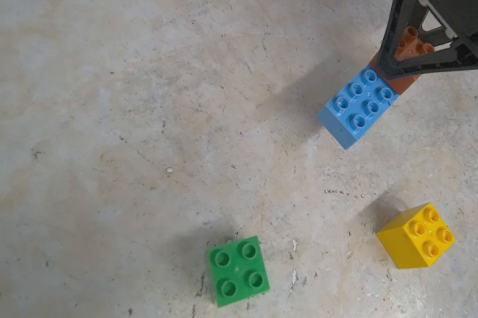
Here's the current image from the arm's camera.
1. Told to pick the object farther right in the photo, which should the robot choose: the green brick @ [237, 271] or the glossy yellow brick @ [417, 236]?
the glossy yellow brick
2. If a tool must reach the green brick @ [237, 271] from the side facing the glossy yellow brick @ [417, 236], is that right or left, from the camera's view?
right
